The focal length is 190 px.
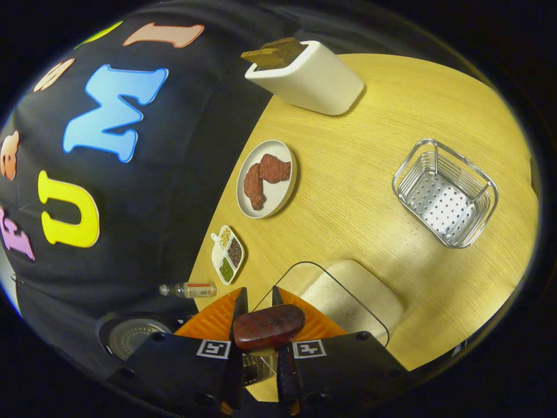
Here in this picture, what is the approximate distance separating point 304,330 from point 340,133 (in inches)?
13.83

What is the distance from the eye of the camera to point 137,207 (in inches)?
19.98

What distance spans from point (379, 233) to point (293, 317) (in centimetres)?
22.0

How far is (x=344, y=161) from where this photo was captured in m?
0.304

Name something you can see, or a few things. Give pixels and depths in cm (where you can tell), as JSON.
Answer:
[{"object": "wooden spoon", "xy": [267, 328], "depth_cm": 6.4}, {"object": "chopstick holder", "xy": [444, 194]}, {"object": "rice container", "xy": [351, 296]}]

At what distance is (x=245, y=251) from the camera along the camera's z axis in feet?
1.532

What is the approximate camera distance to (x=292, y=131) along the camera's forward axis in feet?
1.370

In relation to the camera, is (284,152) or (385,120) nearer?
(385,120)

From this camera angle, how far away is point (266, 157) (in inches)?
17.39

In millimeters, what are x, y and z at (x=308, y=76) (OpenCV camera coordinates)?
(53, -229, 212)

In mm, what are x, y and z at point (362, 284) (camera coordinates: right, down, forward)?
(118, 114, 217)

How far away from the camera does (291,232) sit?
1.202 feet

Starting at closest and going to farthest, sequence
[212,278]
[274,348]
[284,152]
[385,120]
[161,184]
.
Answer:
[274,348]
[385,120]
[284,152]
[161,184]
[212,278]

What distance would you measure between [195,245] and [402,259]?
72.4 cm

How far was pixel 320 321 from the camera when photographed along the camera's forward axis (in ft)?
0.262

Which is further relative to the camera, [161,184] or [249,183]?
[161,184]

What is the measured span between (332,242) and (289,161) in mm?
212

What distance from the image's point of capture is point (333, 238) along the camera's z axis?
0.295 m
